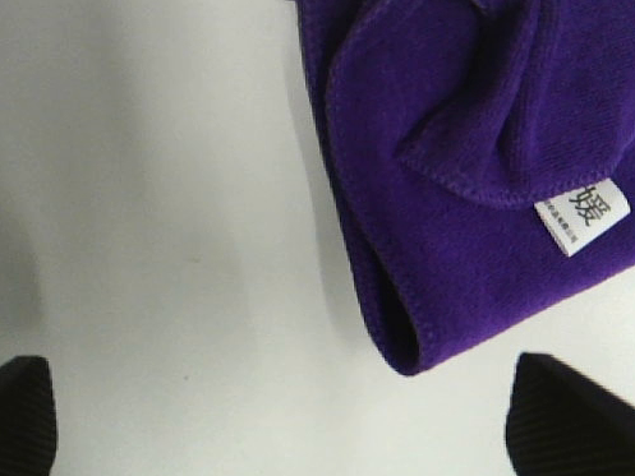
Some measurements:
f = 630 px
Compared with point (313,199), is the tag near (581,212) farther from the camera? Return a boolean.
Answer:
True
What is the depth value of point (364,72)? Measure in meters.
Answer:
0.192 meters.
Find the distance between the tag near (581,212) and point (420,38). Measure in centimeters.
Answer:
8.5 centimeters.
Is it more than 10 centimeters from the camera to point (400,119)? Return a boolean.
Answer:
True
